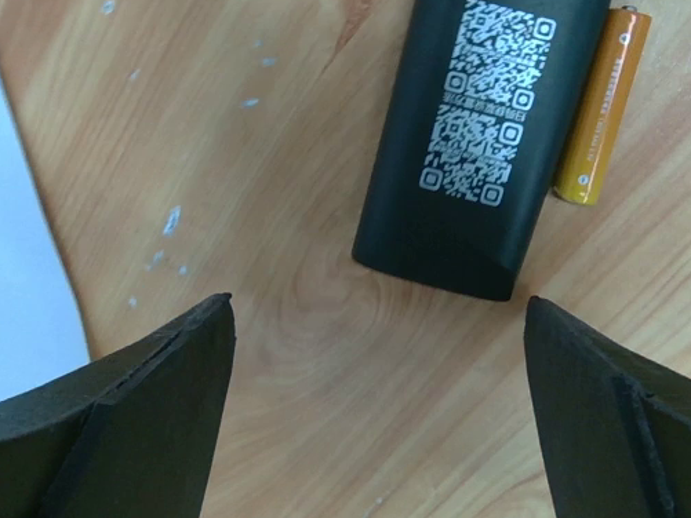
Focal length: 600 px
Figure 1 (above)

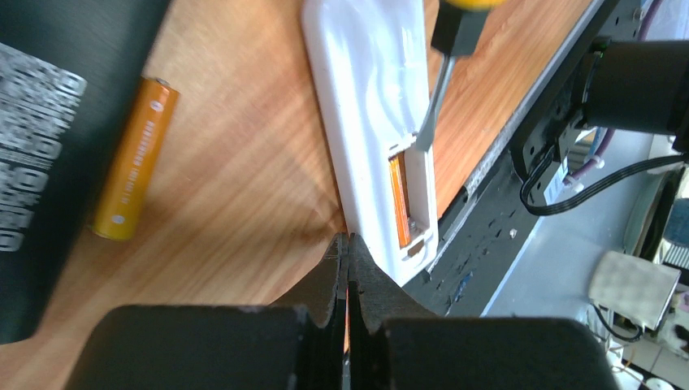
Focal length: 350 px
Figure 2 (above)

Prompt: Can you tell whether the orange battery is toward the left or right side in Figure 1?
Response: right

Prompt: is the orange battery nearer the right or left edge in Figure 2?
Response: left

